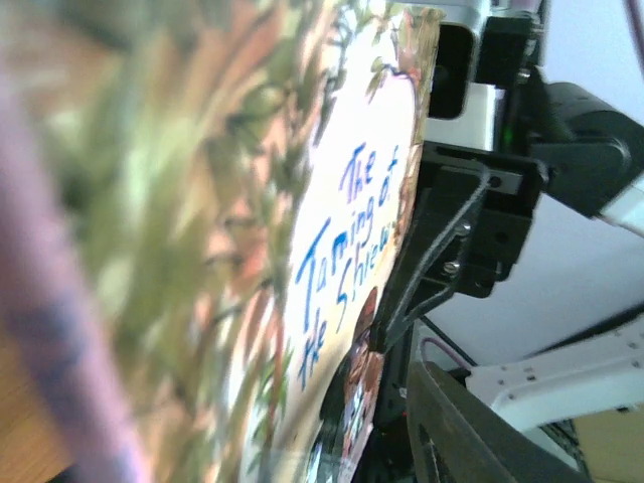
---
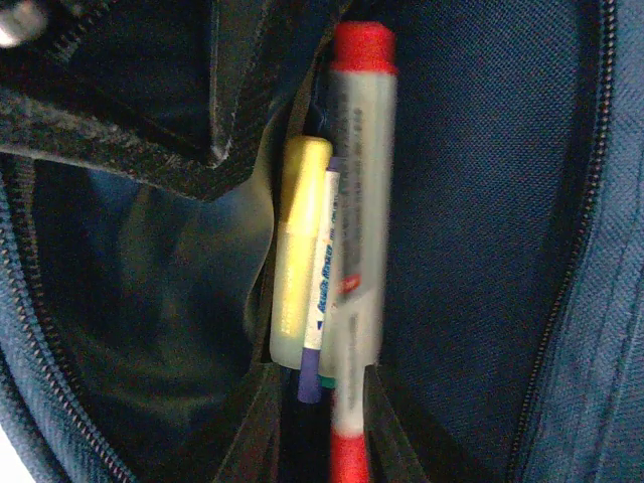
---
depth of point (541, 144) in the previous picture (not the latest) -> 0.217m.
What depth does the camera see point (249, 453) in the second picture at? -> 0.064m.
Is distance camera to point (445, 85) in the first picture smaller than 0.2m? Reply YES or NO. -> YES.
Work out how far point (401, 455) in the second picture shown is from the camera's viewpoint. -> 0.057m.
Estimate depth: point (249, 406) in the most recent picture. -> 0.070m.
